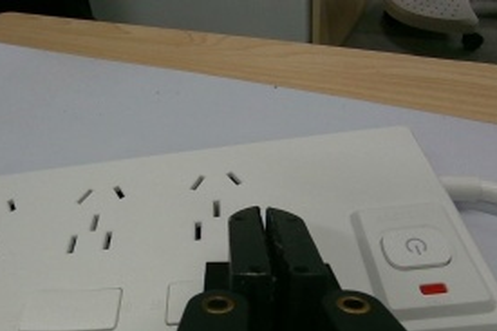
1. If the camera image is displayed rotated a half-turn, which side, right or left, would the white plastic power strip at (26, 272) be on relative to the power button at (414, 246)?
right
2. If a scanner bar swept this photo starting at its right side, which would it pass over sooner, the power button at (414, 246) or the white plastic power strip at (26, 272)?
the power button
